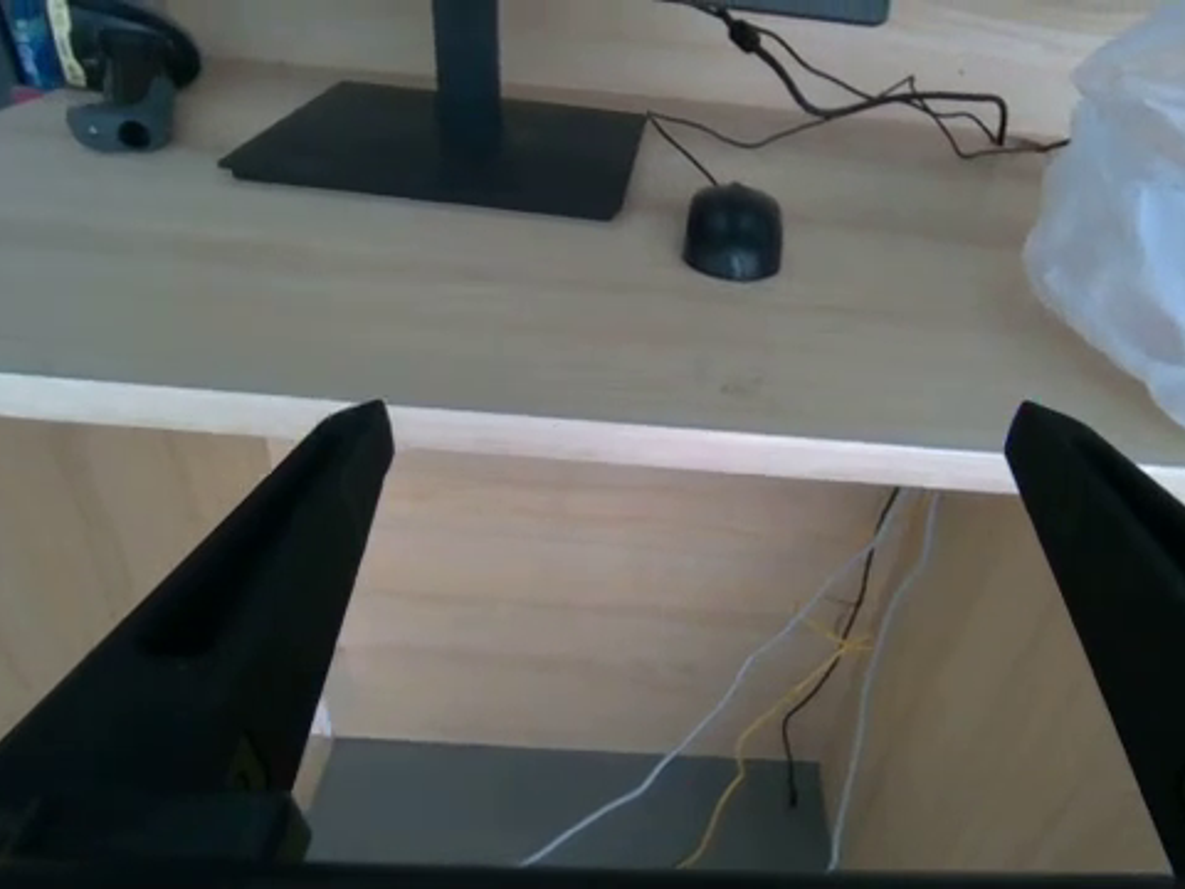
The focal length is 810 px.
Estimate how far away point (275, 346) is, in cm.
31.6
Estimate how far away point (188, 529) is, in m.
0.69
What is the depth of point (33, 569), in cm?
52.3
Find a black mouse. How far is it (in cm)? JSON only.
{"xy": [736, 221], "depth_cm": 39.7}
